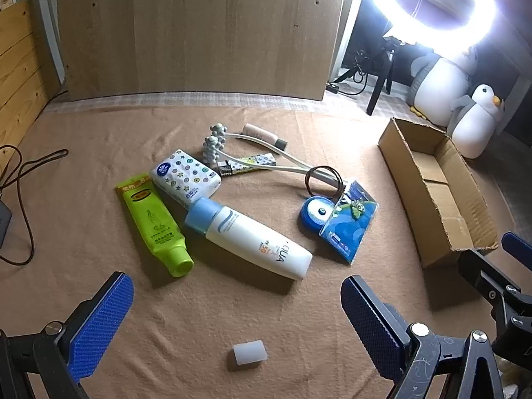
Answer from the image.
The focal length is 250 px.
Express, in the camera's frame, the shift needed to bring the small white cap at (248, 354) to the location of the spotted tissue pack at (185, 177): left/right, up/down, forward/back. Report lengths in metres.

Left 0.074 m, up 0.178 m and forward 0.091 m

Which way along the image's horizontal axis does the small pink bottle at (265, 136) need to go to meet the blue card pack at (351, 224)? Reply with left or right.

Right

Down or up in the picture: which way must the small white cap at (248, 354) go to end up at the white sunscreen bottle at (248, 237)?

Up

